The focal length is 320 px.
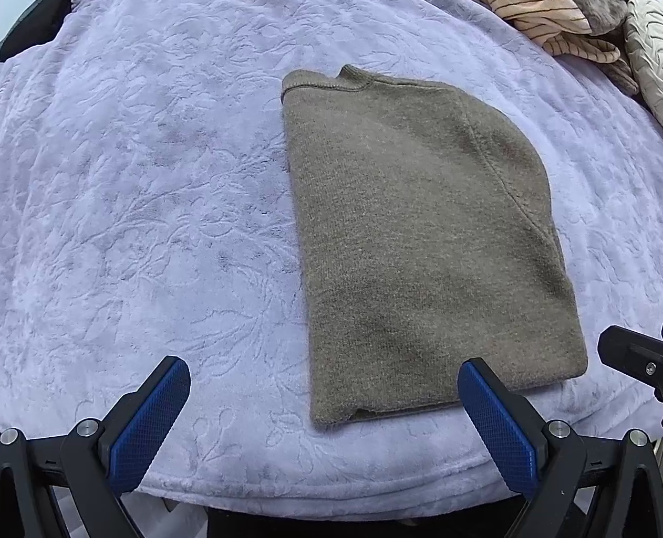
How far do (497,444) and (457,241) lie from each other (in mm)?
144

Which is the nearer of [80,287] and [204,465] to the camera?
[204,465]

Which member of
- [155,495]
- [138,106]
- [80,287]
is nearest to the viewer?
[155,495]

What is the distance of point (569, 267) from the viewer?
239 mm

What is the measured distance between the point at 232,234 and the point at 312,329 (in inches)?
4.01

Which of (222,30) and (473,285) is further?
(222,30)

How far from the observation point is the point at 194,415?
0.625ft

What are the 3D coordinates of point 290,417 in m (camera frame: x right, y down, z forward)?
(-0.026, 0.096, 0.193)

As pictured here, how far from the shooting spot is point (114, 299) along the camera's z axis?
0.213 metres

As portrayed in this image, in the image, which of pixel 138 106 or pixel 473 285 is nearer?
pixel 473 285

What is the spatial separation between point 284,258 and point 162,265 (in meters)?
0.097

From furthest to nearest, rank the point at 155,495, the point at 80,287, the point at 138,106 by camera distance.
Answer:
the point at 138,106 > the point at 80,287 > the point at 155,495

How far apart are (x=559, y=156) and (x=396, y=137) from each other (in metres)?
0.214

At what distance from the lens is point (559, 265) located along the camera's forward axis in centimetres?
18.9

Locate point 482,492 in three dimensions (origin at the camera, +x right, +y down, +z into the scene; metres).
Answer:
(0.132, 0.193, 0.208)

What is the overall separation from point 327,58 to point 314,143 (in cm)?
15.3

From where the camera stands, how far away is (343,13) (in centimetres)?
31.0

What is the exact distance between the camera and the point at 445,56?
0.305m

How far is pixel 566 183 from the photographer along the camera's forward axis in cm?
26.8

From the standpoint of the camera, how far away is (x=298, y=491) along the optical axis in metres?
0.184

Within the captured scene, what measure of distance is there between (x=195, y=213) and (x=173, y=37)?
26.4cm

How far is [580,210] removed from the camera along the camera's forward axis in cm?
25.8

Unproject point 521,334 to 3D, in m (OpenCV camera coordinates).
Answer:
(0.126, 0.044, 0.184)
